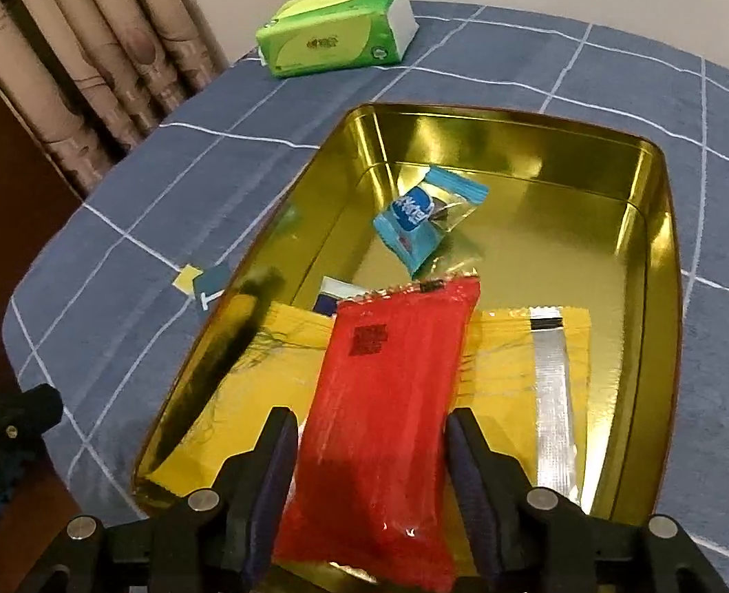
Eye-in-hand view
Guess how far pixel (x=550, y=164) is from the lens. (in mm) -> I'd say 215 millimeters.
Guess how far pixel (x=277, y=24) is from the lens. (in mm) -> I'd say 336 millimeters.
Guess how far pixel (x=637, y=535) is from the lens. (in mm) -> I'd say 62 millimeters.
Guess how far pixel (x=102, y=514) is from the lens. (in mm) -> I'd say 181 millimeters.
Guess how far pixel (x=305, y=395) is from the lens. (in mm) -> I'd say 156 millimeters.
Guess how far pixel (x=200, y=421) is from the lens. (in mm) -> I'd say 155 millimeters.
